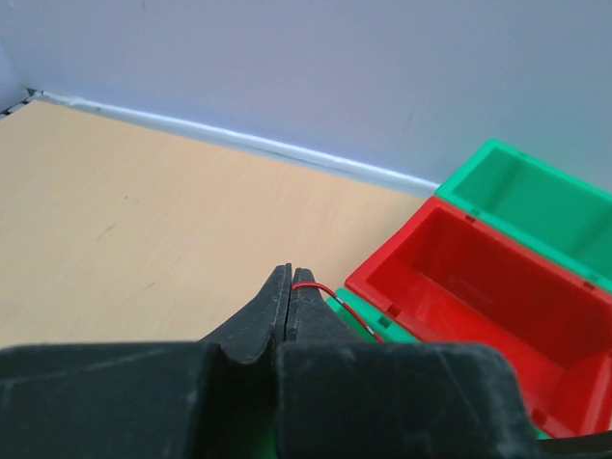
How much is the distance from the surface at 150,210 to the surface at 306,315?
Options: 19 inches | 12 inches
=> 12 inches
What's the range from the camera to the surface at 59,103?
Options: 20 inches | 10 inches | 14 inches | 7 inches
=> 20 inches
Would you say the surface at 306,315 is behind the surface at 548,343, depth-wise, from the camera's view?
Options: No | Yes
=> No
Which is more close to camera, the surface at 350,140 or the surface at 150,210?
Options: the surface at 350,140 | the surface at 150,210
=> the surface at 150,210
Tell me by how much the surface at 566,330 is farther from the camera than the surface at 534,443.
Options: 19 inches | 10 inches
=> 10 inches
